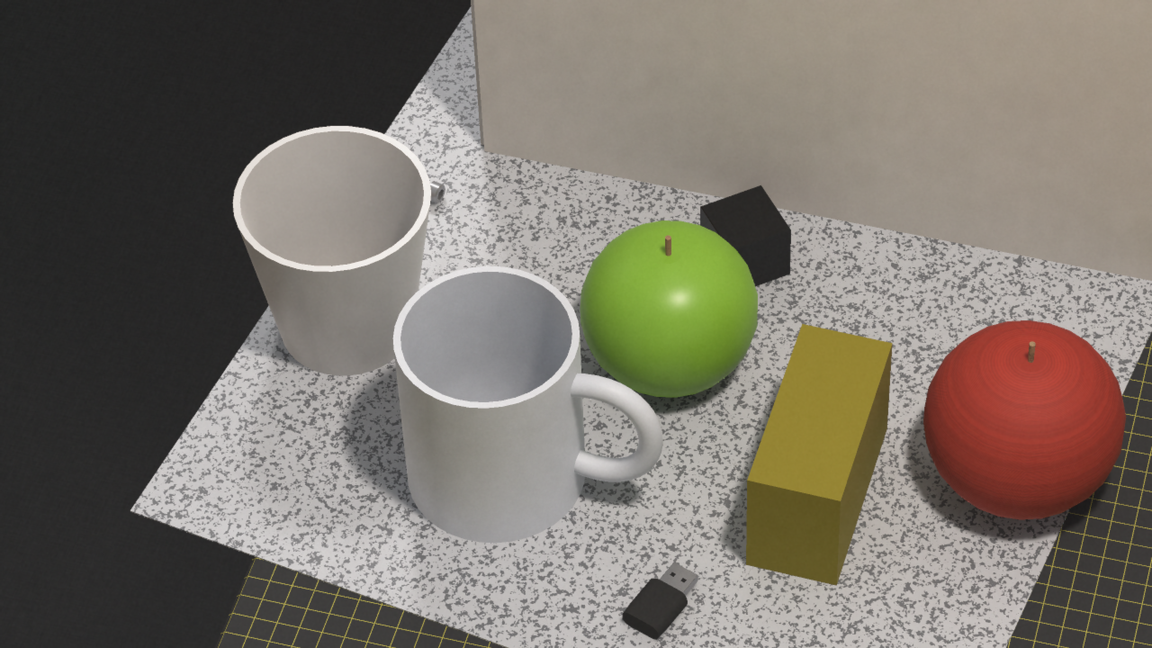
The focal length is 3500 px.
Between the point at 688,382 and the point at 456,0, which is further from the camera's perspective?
the point at 456,0

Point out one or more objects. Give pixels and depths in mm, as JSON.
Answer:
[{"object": "plug", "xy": [660, 601], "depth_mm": 1417}, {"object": "cup", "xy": [332, 223], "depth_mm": 1526}]

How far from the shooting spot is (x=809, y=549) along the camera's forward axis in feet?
4.653

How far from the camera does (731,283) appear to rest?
146.0 cm

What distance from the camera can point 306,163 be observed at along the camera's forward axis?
1.502 meters

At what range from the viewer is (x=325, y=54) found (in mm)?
2710

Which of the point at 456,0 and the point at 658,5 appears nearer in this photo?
the point at 658,5

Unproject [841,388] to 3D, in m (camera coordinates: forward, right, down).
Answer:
(1.426, 0.108, 0.026)

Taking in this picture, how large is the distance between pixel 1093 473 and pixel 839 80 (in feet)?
0.685

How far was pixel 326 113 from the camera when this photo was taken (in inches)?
105.06

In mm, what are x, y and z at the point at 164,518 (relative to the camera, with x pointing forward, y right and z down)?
(1464, -172, 82)

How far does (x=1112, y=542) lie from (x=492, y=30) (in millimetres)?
351

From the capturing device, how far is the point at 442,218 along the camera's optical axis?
157.0 centimetres

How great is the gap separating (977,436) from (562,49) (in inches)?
10.55

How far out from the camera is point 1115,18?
1424 mm

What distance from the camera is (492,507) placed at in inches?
56.38

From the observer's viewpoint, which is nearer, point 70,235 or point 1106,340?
point 1106,340

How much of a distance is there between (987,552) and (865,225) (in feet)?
0.615
